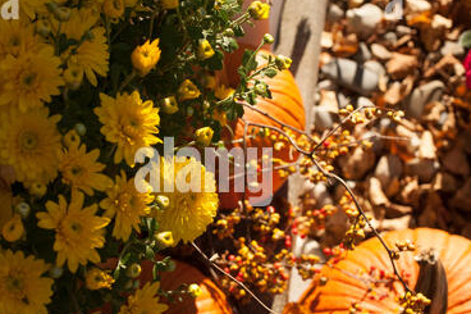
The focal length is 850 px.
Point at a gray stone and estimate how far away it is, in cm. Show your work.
Position in the image: (352, 76)
Edge pixels: (325, 64), (376, 86)
Apparent span = sqrt((376 - 325)^2 + (86 - 64)^2) = 56 px
Actual span: about 7.9 cm
Distance from the camera = focal length * actual span / apparent span = 850 * 7.9 / 56 = 119.9 cm
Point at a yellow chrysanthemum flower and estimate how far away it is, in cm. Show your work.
Position in the image: (187, 199)
Edge pixels: (187, 159), (187, 241)
Apparent span = 241 - 159 = 82 px
Actual span: about 6.8 cm
Distance from the camera = focal length * actual span / apparent span = 850 * 6.8 / 82 = 70.5 cm
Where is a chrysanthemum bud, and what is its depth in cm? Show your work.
Position in the image: (146, 57)
Edge pixels: (137, 71), (158, 39)
Apparent span = sqrt((158 - 137)^2 + (71 - 39)^2) = 38 px
Actual span: about 2.9 cm
Distance from the camera = focal length * actual span / apparent span = 850 * 2.9 / 38 = 64.9 cm
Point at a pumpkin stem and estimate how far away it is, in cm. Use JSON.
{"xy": [431, 291], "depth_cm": 85.9}
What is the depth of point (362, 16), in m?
1.231
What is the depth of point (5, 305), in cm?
64.7
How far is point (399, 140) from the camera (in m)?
1.170
